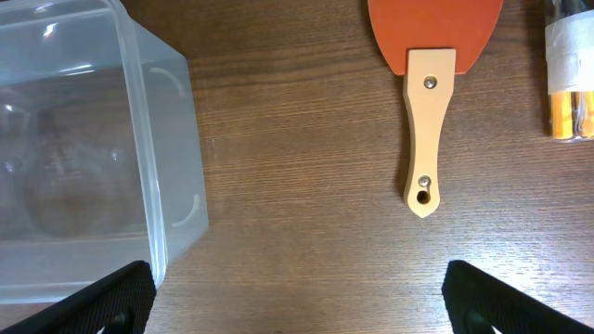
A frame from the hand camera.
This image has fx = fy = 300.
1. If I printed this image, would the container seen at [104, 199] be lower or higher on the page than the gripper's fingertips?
higher
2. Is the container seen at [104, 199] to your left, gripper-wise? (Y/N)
Y
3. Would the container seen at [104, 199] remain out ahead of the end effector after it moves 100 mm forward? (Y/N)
Y
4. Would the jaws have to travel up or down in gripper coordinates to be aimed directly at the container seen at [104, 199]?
down
